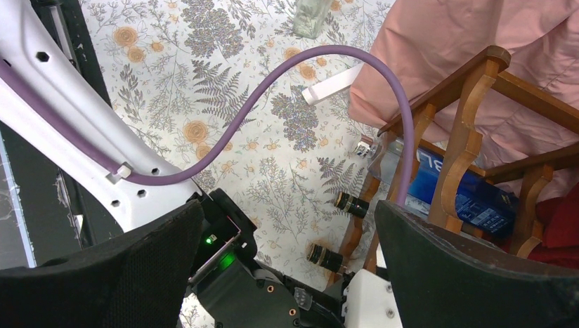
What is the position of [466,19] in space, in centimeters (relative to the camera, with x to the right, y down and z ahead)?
(19.9, -16.3, 33.9)

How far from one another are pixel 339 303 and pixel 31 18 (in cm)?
30.4

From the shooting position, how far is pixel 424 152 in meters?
0.510

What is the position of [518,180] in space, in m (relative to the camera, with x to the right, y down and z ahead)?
(0.389, 0.029, 0.508)

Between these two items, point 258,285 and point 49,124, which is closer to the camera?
point 49,124

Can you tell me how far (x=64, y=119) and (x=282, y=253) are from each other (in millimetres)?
376

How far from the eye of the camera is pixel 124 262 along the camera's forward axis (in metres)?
0.078

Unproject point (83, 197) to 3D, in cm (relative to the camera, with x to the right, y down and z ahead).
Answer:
(-31.4, 5.1, 46.0)

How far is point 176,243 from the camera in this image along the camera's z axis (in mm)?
112

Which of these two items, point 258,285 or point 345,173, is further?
point 345,173

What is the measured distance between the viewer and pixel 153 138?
0.504 meters

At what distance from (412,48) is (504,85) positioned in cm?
12.1

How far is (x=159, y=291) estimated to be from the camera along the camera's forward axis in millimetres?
98

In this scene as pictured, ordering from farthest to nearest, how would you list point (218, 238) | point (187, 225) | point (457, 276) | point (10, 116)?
point (218, 238) → point (10, 116) → point (187, 225) → point (457, 276)

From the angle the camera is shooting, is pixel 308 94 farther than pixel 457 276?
Yes

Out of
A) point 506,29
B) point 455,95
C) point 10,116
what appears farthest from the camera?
point 455,95

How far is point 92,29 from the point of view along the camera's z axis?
532 millimetres

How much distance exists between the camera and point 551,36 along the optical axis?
318 millimetres

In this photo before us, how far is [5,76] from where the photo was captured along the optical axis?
16.4cm

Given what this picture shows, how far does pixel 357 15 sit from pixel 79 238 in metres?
0.655

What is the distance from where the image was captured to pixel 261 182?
517 mm

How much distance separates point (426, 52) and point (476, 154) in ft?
0.555

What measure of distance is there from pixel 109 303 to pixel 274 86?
0.527m
